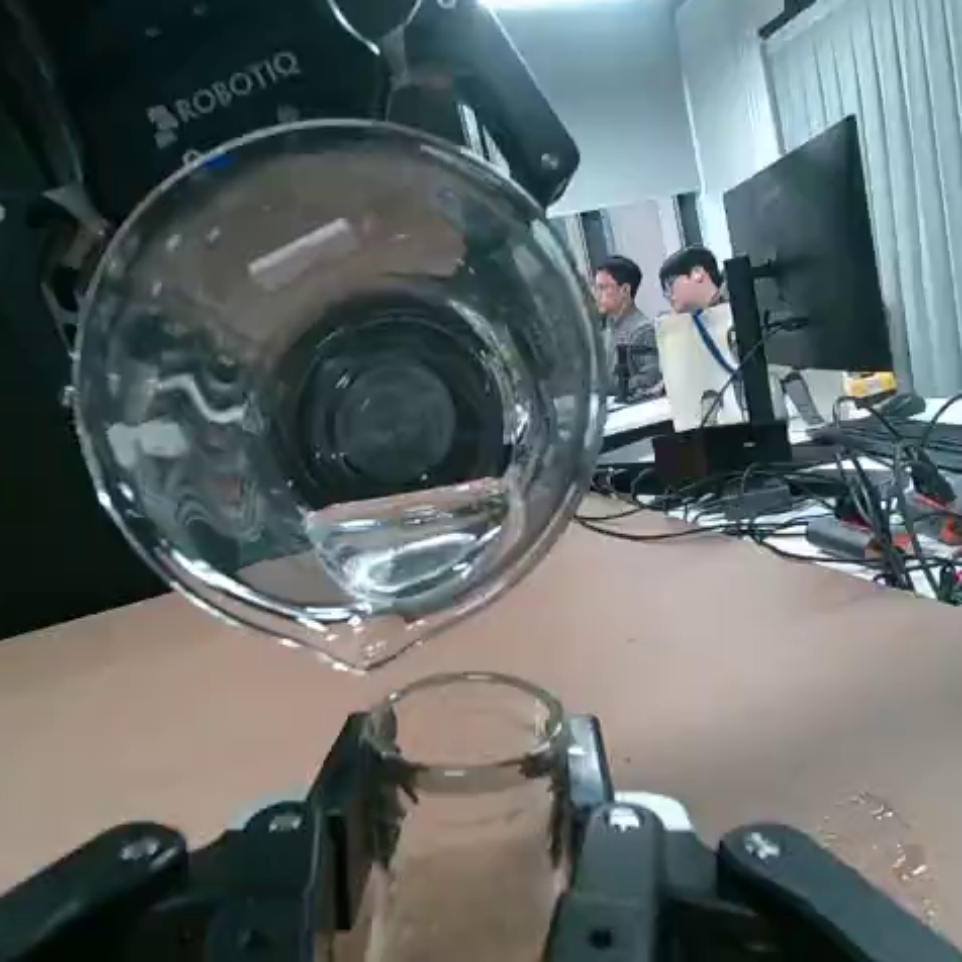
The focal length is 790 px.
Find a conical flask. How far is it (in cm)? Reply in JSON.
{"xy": [467, 803], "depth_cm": 12.0}
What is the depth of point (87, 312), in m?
0.185
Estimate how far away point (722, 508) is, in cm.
102.1
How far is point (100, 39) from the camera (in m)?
0.221
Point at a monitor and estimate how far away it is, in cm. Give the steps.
Location: (801, 243)
Opposite edges: (788, 151), (822, 369)
Size in pixels = √((822 − 788)² + (369 − 151)²) = 221 px
Actual size ≈ 31.9 cm
Distance from the camera = focal length × actual size / size in pixels = 790 × 31.9 / 221 = 114.0 cm
